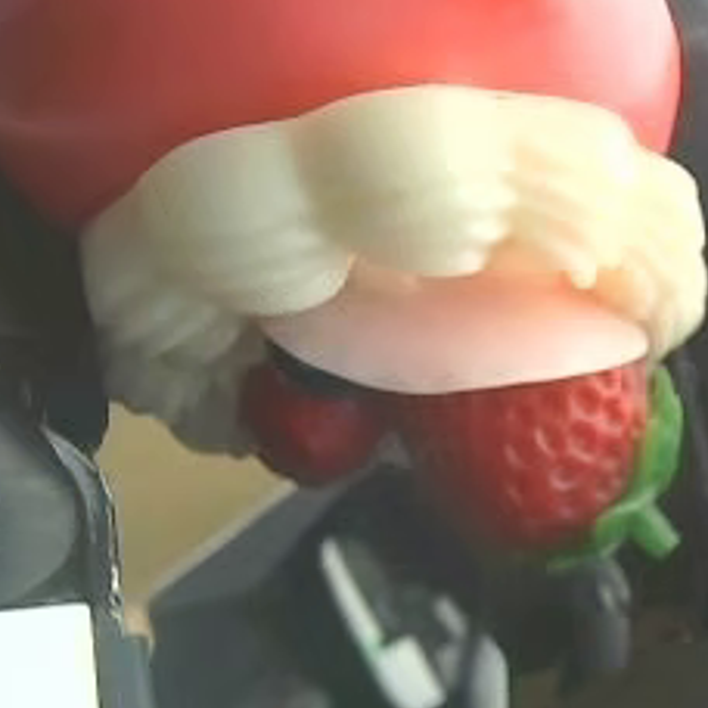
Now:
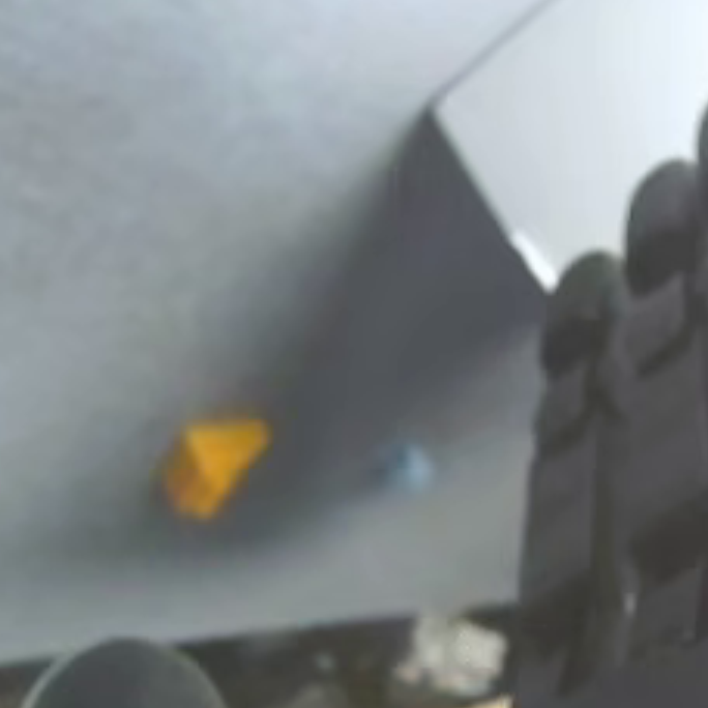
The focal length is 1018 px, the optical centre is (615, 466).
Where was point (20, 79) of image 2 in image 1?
out of view
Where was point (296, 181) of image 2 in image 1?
out of view
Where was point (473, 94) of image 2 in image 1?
out of view
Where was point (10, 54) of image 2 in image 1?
out of view
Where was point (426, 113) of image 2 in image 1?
out of view
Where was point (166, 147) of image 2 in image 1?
out of view
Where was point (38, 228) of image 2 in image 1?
out of view
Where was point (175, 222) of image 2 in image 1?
out of view
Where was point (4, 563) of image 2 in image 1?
out of view
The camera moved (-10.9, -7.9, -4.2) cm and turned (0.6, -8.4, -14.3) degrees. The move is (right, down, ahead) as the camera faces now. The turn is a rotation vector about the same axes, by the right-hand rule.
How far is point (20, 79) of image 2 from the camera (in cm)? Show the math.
In image 1: out of view, so can't triangulate
Depth ≈ 21.8 cm
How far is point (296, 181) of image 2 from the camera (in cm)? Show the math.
In image 1: out of view, so can't triangulate
Depth ≈ 29.1 cm
